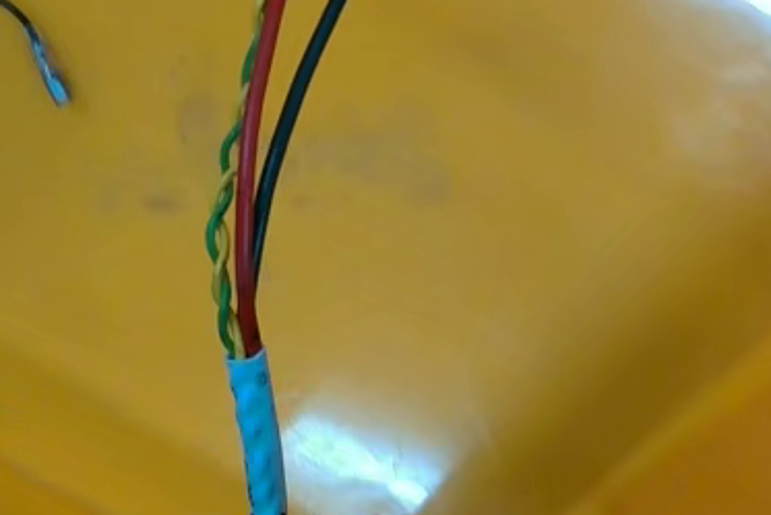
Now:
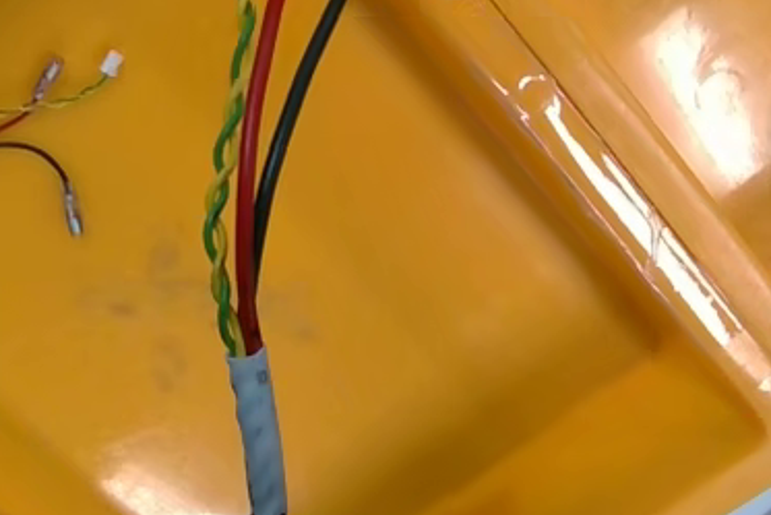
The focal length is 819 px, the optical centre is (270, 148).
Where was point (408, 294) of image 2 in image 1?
[587, 95]
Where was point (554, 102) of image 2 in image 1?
out of view
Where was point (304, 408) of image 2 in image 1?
[459, 300]
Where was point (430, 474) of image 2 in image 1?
[673, 368]
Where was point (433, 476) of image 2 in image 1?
[677, 371]
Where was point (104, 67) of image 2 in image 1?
out of view
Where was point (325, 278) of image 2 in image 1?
[449, 94]
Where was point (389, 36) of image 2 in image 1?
out of view
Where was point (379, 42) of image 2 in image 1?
out of view
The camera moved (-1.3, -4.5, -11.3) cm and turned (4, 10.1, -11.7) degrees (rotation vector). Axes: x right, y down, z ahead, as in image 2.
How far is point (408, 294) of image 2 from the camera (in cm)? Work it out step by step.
Same point in image 1: (587, 95)
Lens distortion: small
Without the rotation = (587, 95) rotated by (-4, -10.1, 11.7) degrees = (429, 201)
Shift in y = 201 − 294 = -93 px
Pixels from centre = 201 − 148 = 53 px
Depth = (focal length × move down − pixels from centre × move ahead) ÷ shift = (819 × (-4.5) − 53 × (-11.3)) ÷ (-93) = (-3685.5 − (-598.9)) ÷ (-93) = -3086.6 ÷ (-93) = 33.2 cm
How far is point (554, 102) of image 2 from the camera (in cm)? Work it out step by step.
Same point in image 1: out of view, so can't triangulate
Depth by eye ≈ 24.1 cm
